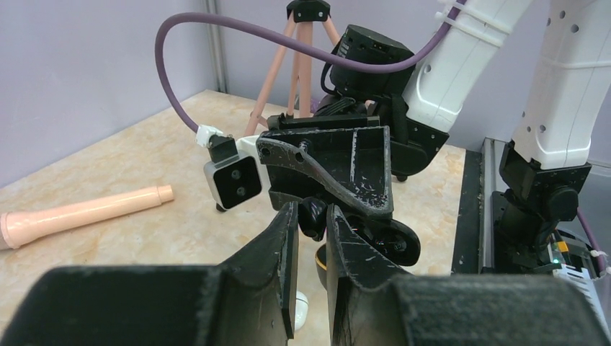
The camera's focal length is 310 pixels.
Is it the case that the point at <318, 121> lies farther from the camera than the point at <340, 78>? no
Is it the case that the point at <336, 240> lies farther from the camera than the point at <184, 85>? no
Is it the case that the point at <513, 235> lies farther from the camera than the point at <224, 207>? yes
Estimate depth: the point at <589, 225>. 19.3 inches
